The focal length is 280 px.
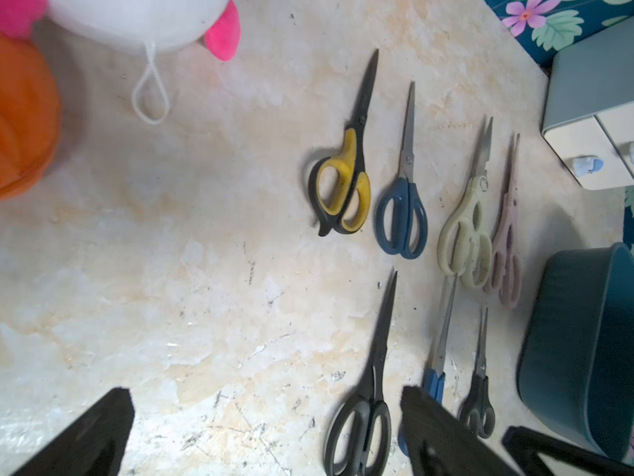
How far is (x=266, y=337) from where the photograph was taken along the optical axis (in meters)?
0.209

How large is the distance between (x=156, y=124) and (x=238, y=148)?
2.20 inches

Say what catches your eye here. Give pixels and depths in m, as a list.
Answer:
- scissors [404, 192]: 0.287 m

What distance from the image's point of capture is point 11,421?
0.122 meters

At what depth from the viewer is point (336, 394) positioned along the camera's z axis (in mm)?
245

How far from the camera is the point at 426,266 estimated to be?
318mm

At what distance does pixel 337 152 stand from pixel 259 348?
165mm

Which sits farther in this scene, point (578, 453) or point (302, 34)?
point (302, 34)

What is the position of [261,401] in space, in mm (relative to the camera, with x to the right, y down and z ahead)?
(-42, 113, 204)

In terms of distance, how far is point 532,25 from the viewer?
1.525 ft

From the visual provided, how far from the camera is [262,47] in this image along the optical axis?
21.5 centimetres

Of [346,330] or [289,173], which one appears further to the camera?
[346,330]

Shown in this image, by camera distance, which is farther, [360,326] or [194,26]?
[360,326]

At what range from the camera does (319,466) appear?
23.3cm

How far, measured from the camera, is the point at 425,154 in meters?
0.323

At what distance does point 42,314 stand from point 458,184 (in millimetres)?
391

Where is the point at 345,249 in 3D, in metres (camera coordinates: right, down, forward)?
(0.022, 0.010, 0.256)

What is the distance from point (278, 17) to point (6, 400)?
294mm
